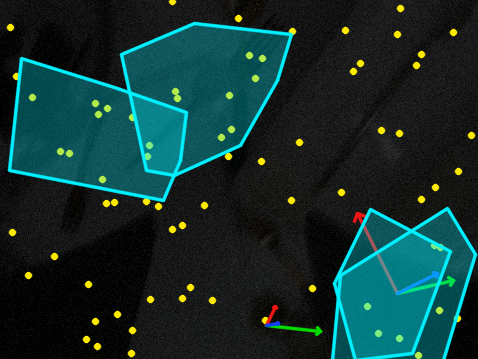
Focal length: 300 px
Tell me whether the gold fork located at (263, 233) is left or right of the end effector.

Right.

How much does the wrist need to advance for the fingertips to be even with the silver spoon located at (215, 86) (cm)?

16.4 centimetres.

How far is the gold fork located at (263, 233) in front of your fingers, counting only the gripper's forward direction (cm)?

7.1 centimetres.

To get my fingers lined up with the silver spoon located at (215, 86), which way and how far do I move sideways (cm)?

1.7 centimetres left.

